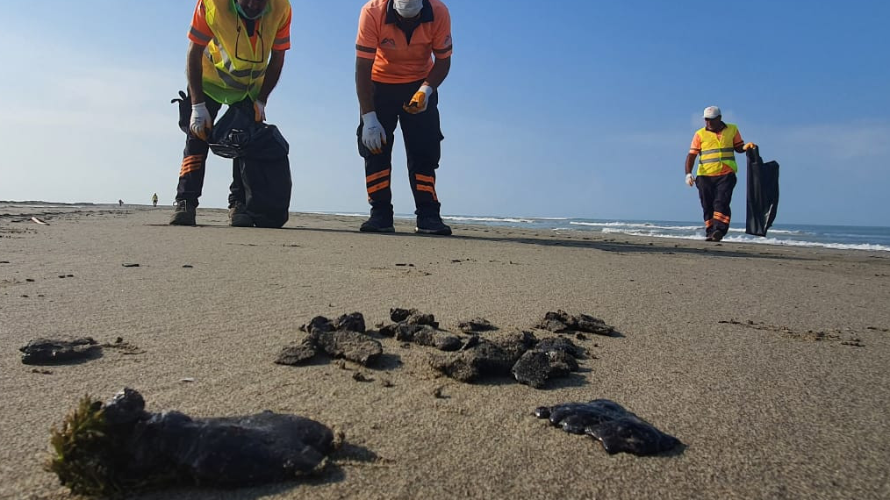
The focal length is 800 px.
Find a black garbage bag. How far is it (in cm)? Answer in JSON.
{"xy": [252, 160], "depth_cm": 476.5}
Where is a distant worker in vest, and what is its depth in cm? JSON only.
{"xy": [403, 92], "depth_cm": 479.5}
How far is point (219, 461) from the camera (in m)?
1.40
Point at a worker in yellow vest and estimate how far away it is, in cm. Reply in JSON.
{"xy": [229, 71], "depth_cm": 479.3}
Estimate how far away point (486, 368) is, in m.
1.76
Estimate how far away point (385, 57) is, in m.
4.69
